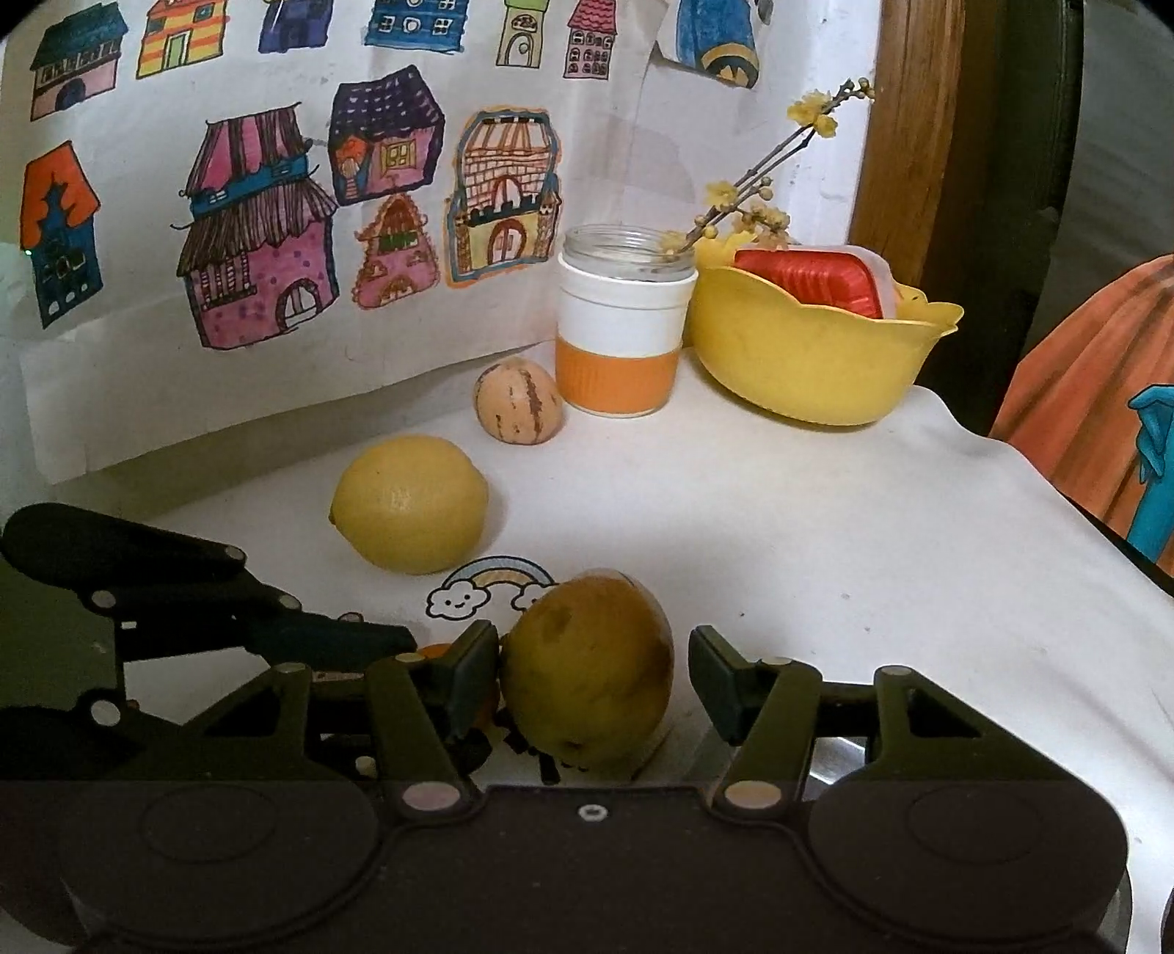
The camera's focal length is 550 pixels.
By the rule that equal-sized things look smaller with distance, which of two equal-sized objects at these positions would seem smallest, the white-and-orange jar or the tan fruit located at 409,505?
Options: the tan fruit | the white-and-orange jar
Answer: the white-and-orange jar
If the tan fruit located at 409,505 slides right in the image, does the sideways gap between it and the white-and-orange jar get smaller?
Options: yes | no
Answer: yes
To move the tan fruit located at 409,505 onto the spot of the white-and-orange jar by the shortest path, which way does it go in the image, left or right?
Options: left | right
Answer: right
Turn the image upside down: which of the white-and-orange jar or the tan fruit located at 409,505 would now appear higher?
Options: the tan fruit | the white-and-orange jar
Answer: the tan fruit
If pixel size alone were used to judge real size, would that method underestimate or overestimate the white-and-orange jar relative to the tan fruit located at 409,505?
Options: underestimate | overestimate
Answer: underestimate
